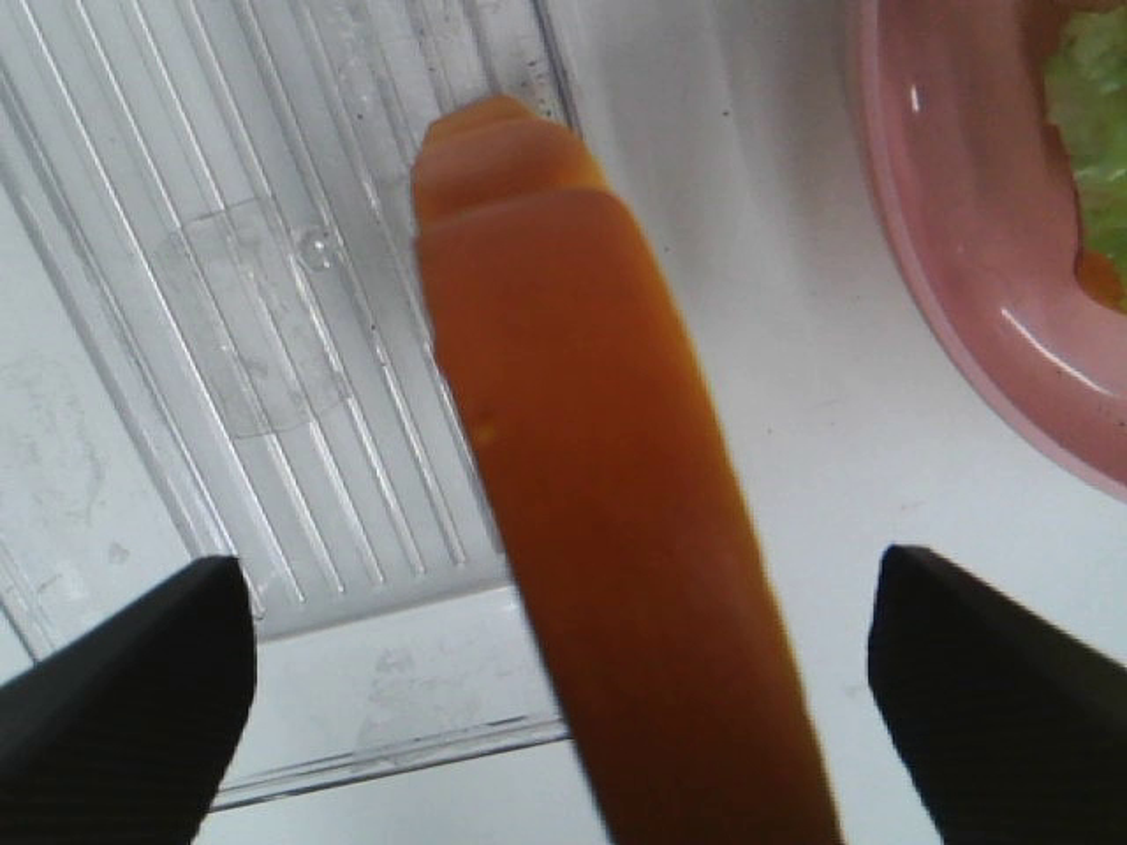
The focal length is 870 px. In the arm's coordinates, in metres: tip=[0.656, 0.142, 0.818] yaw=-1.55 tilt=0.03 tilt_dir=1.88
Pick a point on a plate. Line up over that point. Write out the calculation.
Plate: at (972, 180)
Spot straight below the gripper: (566, 382)
Error right in the image ~ 0.079 m
Error up in the image ~ 0.049 m
Image right, in the arm's axes = (cos(yaw), sin(yaw)) = (cos(-1.55), sin(-1.55)) = (0.021, -1.000)
Image up, in the arm's axes = (-sin(yaw), cos(yaw)) = (1.000, 0.021)
Move = error right * image right + error up * image up = 0.079 * (0.021, -1.000) + 0.049 * (1.000, 0.021) = (0.051, -0.078) m
Target = tip + move = (0.656, 0.142) + (0.051, -0.078) = (0.707, 0.064) m
Length of the move = sqrt(0.051**2 + (-0.078)**2) = 0.093 m
Already lined up (within 0.02 m)? 0.093 >= 0.02, so no
